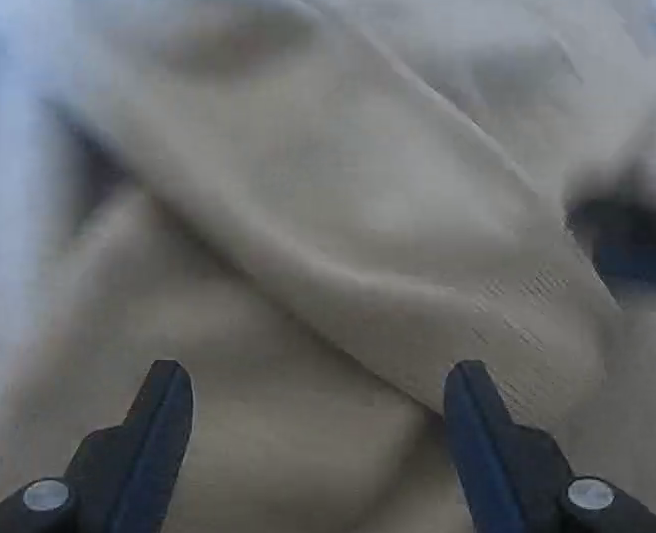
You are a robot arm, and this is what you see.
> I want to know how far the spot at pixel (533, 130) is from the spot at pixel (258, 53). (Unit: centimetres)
12.9 centimetres
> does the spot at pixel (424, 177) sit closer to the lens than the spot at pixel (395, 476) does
no
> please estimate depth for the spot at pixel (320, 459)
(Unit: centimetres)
16.0 centimetres
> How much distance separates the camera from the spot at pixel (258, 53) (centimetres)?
20.7 centimetres
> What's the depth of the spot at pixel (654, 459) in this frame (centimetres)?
22.2 centimetres
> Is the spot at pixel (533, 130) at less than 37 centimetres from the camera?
yes
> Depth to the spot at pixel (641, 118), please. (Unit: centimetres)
30.8 centimetres
